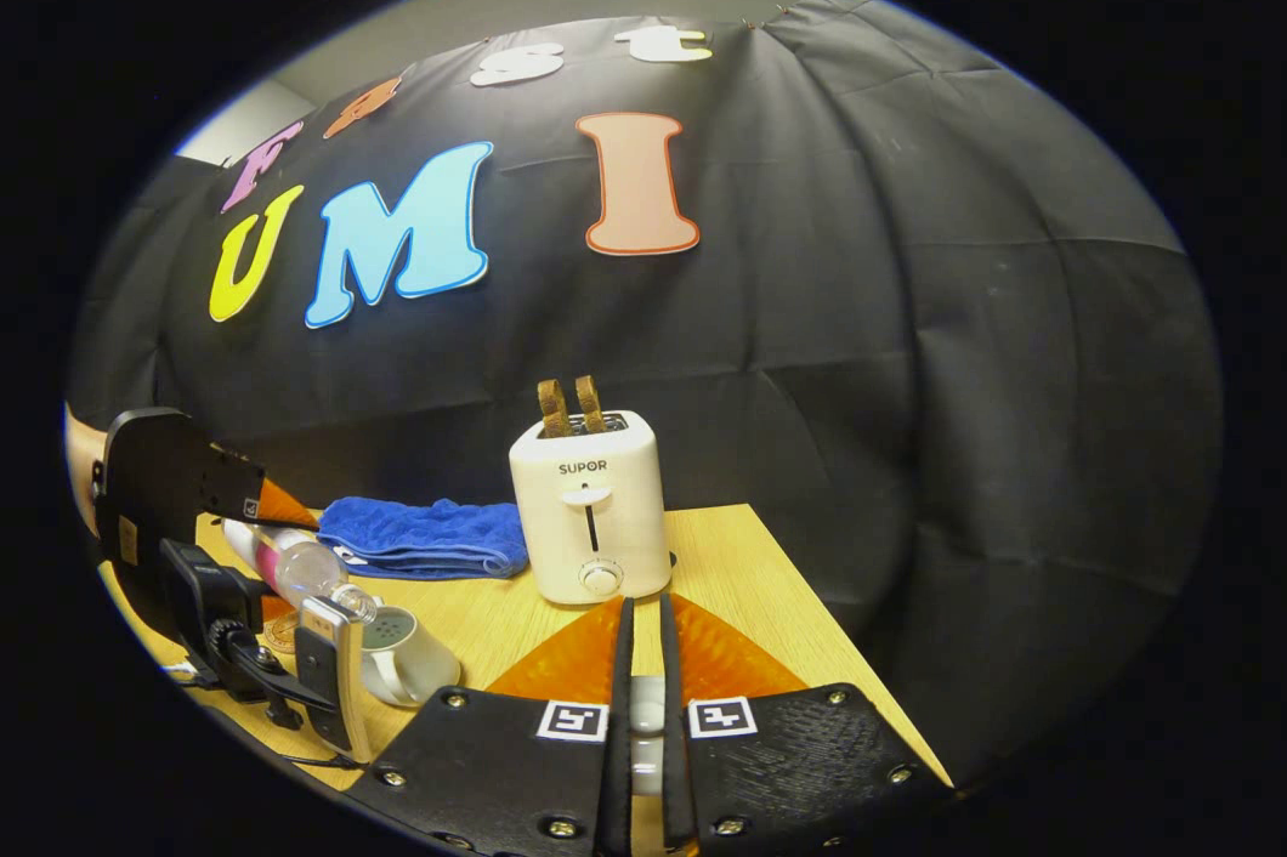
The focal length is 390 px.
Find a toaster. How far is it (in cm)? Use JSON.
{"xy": [588, 472], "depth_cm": 28.8}
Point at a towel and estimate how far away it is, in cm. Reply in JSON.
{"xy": [437, 543], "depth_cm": 38.2}
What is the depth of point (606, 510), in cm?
29.5
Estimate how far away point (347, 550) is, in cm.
35.7
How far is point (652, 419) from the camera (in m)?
0.527
